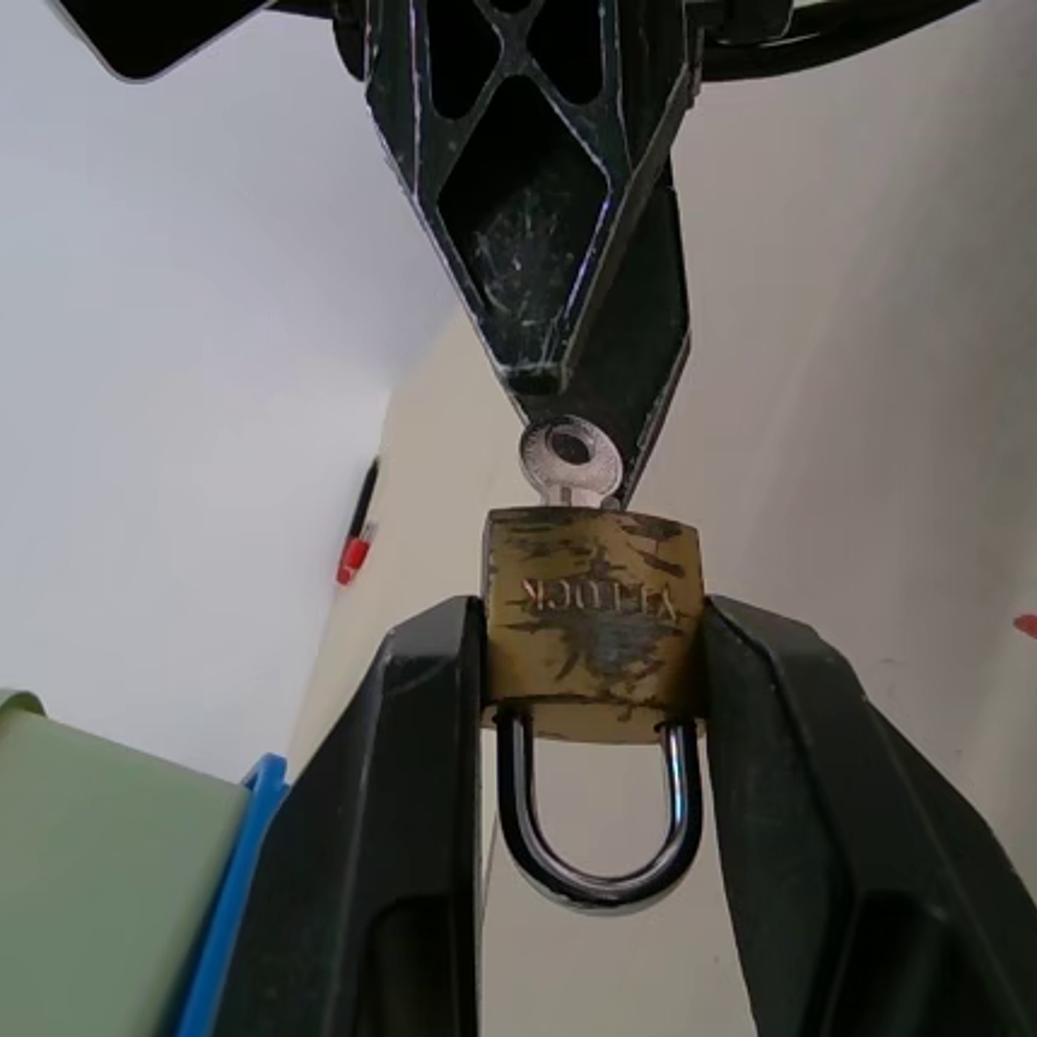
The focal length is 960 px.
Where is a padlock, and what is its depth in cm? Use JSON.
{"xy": [594, 592], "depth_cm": 9.4}
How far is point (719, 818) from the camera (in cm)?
9.1
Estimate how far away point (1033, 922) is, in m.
0.061
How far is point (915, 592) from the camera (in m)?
0.197
